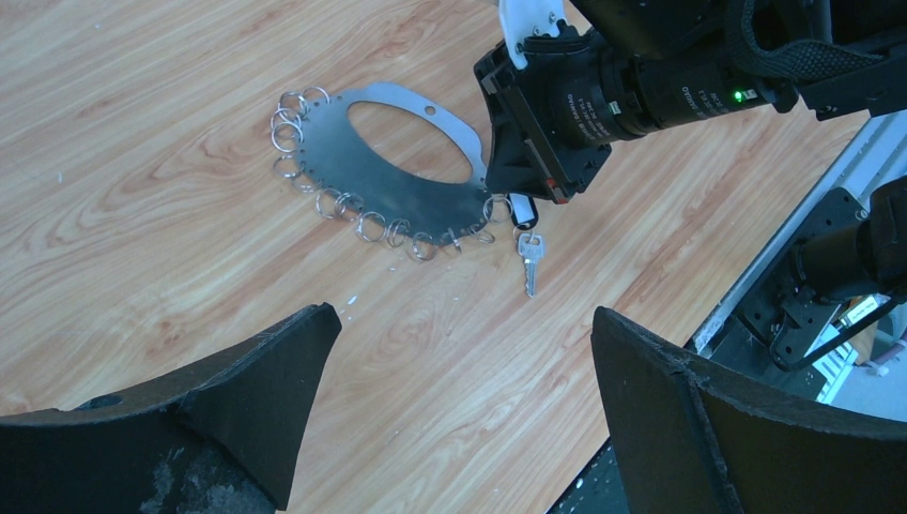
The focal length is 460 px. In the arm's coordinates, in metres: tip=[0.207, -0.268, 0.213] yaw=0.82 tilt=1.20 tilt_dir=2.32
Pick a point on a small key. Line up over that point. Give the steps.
Small key: at (528, 252)
Going straight down, the gripper lands at: (404, 365)
Error right in the image ≈ 0.097 m
Error up in the image ≈ 0.093 m
Image right, in the arm's axes = (cos(yaw), sin(yaw)) = (cos(0.82), sin(0.82)) = (0.682, 0.731)
Image up, in the arm's axes = (-sin(yaw), cos(yaw)) = (-0.731, 0.682)
Move = error right * image right + error up * image up = 0.097 * (0.682, 0.731) + 0.093 * (-0.731, 0.682) = (-0.002, 0.134) m
Goal = tip + move = (0.207, -0.268) + (-0.002, 0.134) = (0.205, -0.134) m
Length of the move = sqrt((-0.002)^2 + 0.134^2) = 0.134 m
Already lined up (within 0.02 m)? 0.134 >= 0.02, so no
